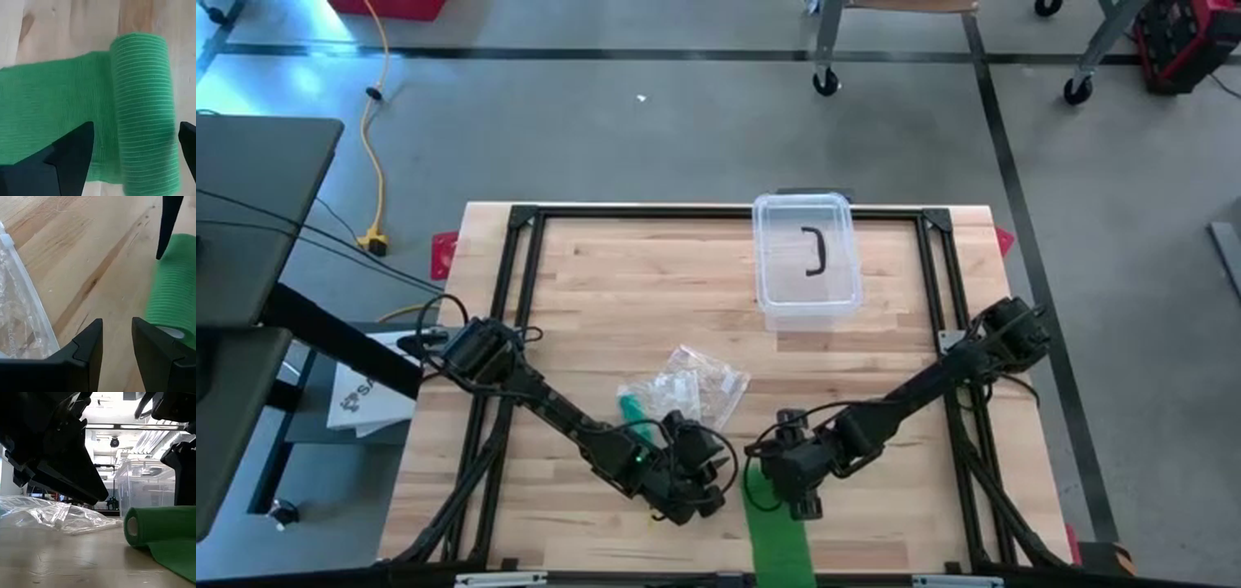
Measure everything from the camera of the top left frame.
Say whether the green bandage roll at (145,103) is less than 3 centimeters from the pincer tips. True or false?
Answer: True.
